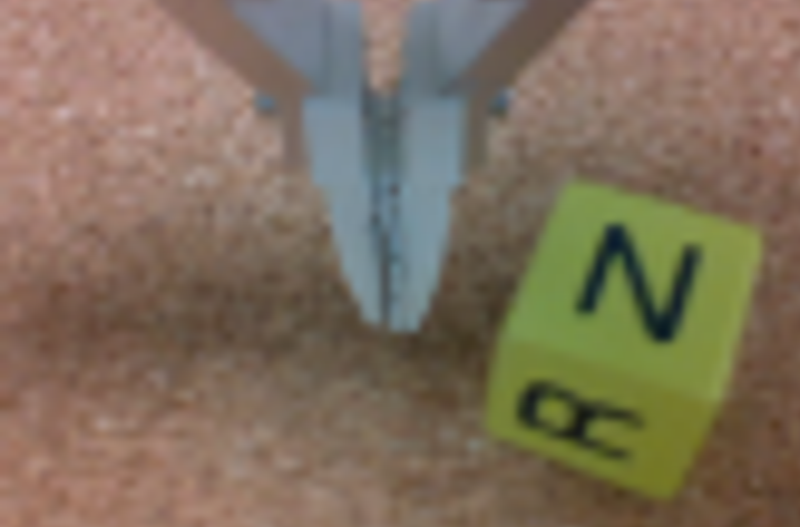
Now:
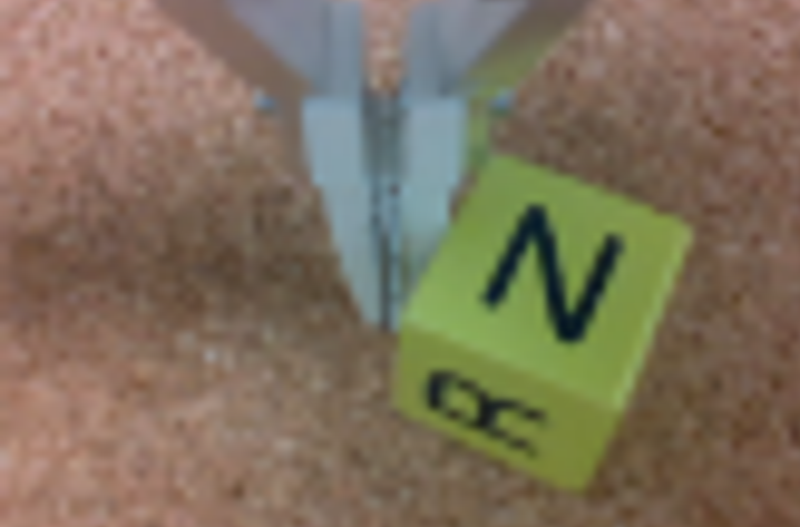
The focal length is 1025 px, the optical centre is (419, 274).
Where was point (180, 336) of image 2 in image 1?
[433, 431]
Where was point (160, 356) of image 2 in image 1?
[419, 451]
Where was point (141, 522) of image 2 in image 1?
out of view
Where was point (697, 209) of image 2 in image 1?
out of view
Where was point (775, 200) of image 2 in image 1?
out of view
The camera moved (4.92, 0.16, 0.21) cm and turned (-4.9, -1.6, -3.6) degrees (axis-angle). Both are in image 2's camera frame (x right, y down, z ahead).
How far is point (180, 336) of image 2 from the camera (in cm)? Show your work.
In image 1: (433, 431)
Lens distortion: small
Without the rotation = (433, 431) rotated by (4.9, 1.6, 3.6) degrees = (454, 344)
Shift in x = 454 - 180 = 274 px
Pixels from centre = 454 - 419 = 35 px
Depth = (focal length * move right - pixels from centre * move ahead) / shift = (1025 * 4.92 - 35 * 0.21) / 274 = (5043 - 7.35) / 274 = 5035.65 / 274 = 18.4 cm
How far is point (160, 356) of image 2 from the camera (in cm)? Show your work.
In image 1: (419, 451)
Lens distortion: small
Without the rotation = (419, 451) rotated by (4.9, 1.6, 3.6) degrees = (439, 362)
Shift in x = 439 - 160 = 279 px
Pixels from centre = 439 - 419 = 20 px
Depth = (focal length * move right - pixels from centre * move ahead) / shift = (1025 * 4.92 - 20 * 0.21) / 279 = (5043 - 4.2) / 279 = 5038.8 / 279 = 18.1 cm
